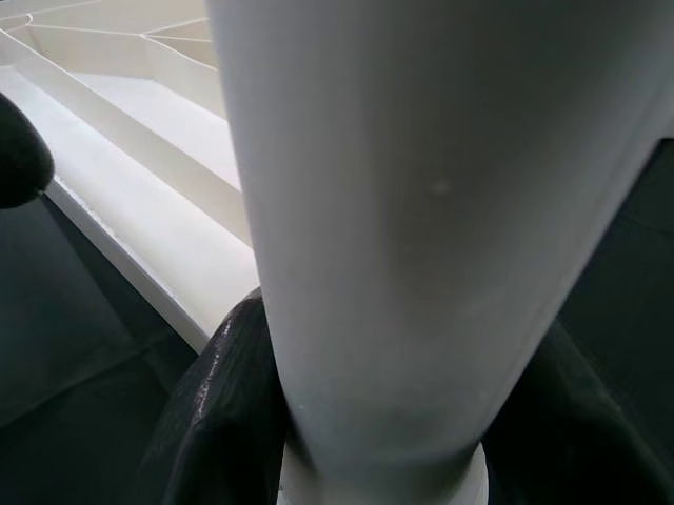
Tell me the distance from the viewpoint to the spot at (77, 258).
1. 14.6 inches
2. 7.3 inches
2. 7.3 inches
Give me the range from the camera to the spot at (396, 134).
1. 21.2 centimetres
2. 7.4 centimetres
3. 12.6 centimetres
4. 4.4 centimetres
4. 4.4 centimetres
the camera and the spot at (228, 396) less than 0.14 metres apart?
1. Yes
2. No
1. Yes
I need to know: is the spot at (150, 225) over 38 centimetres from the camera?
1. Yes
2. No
2. No
